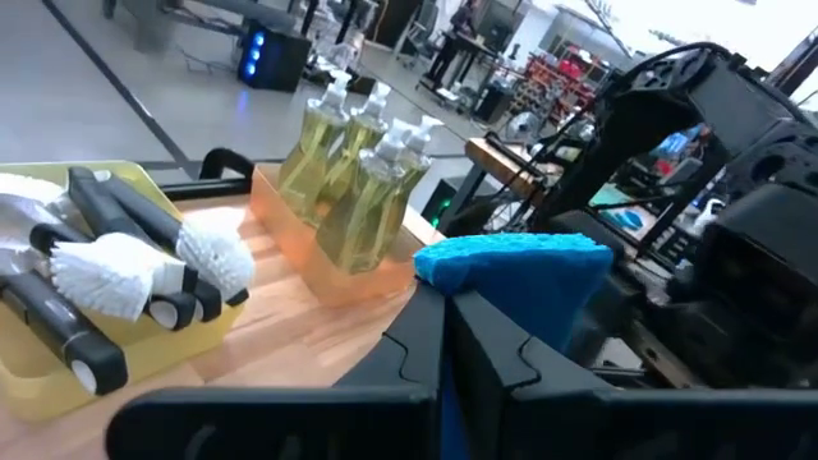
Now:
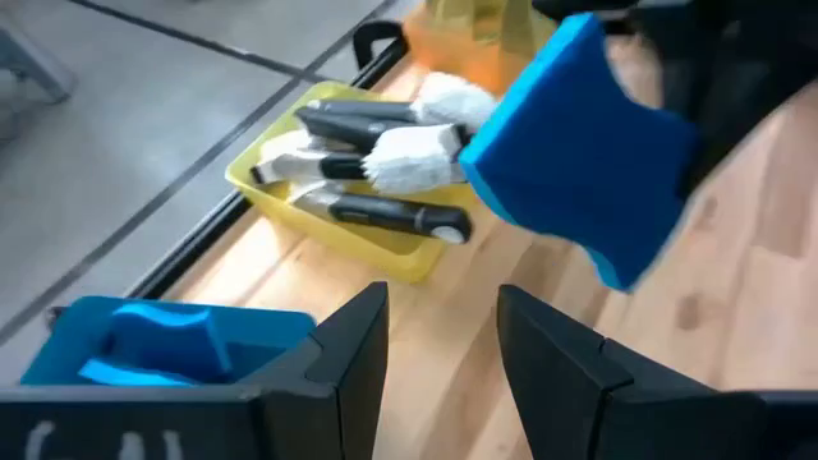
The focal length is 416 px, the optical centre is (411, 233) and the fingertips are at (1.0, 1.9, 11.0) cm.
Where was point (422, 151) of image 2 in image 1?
[126, 270]
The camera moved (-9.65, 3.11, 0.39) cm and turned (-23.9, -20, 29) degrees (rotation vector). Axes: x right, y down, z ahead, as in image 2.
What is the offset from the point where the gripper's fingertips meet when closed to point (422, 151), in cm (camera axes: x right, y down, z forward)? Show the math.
Same point in image 1: (126, 270)
Lens distortion: small
Without the rotation = (126, 270) rotated by (23.9, 20, -29) degrees = (305, 188)
Shift in x = 305 - 422 = -117 px
Pixels from centre = 305 - 411 = -106 px
Depth = (focal length * move right - pixels from centre * move ahead) / shift = (416 * (-9.65) - (-106) * 0.39) / (-117) = (-4014.4 - (-41.34)) / (-117) = -3973.06 / (-117) = 34.0 cm
Right of the camera = (x - centre x) * depth / focal length = (422 - 411) * 34.0 / 416 = 0.9 cm
Down from the camera = (y - centre y) * depth / focal length = (151 - 233) * 34.0 / 416 = -6.7 cm
Offset = (right, down, depth) - fingertips = (0.9, -6.7, 34.0) - (1.0, 1.9, 11.0) = (-0.1, -8.6, 23.0) cm
If I closed now, would that point be between the fingertips? no
